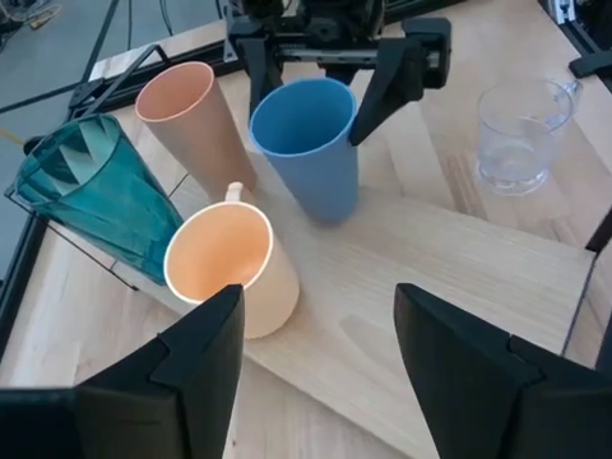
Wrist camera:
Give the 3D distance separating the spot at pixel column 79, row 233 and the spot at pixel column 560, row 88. I'd say 416 millimeters.
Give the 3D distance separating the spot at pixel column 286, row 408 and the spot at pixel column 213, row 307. I'd say 296 millimeters.
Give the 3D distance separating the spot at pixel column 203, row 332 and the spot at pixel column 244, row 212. I'd say 239 millimeters.
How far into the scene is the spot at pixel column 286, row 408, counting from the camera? It's roughly 350 millimeters from the lens.
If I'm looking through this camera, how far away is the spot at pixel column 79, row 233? Roughly 310 millimeters.
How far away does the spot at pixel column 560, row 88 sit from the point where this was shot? It's about 365 millimeters away.
